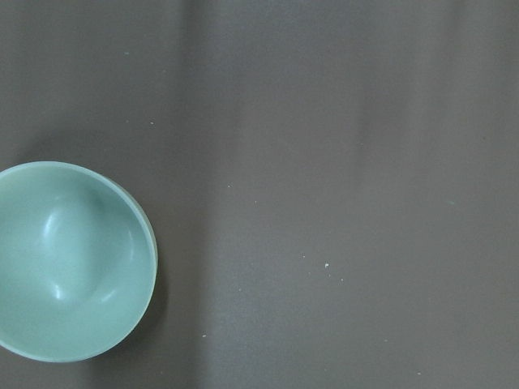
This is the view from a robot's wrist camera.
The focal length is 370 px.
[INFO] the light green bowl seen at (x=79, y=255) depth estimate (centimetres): 30
